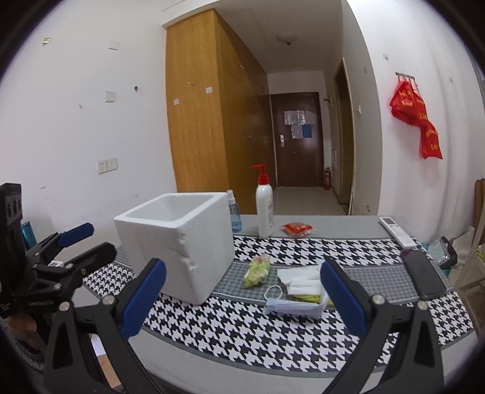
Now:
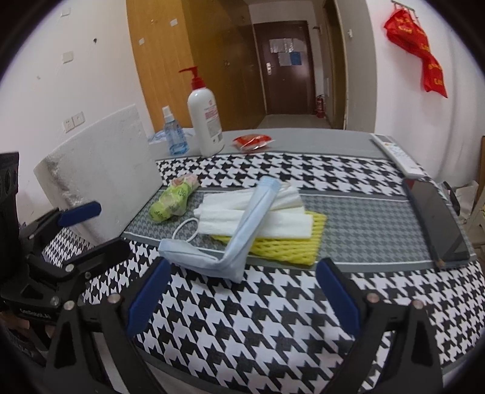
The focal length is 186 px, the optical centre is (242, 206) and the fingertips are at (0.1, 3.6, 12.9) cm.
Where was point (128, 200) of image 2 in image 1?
[218, 268]
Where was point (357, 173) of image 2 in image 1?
[371, 251]
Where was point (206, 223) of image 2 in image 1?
[294, 288]
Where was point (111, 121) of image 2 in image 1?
[214, 206]
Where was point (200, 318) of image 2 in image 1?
[300, 340]
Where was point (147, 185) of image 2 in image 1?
[229, 258]
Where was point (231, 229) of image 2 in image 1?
[310, 291]
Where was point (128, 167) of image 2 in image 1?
[221, 243]
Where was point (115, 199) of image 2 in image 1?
[212, 267]
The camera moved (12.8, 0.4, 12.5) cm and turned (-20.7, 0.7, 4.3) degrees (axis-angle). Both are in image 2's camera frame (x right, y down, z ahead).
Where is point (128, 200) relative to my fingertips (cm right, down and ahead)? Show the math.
Match in image 1: (218, 268)
Lens distortion: too large to triangulate
Depth: about 24.9 cm
Right of the camera: about -17.7 cm
Down from the camera: about -0.9 cm
From the fingertips = (right, down, depth) - fingertips = (-17.7, -0.9, 24.9) - (0.1, 3.6, 12.9) = (-17.8, -4.5, 12.0) cm
Would the fingertips close on that exact spot? no
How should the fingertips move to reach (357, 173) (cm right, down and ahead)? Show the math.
Match in image 1: (371, 251)
Lens distortion: too large to triangulate
Depth: about 26.1 cm
Right of the camera: about 18.9 cm
Down from the camera: about -5.5 cm
From the fingertips = (right, down, depth) - fingertips = (18.9, -5.5, 26.1) - (0.1, 3.6, 12.9) = (18.8, -9.1, 13.2) cm
Would the fingertips close on that exact spot? no
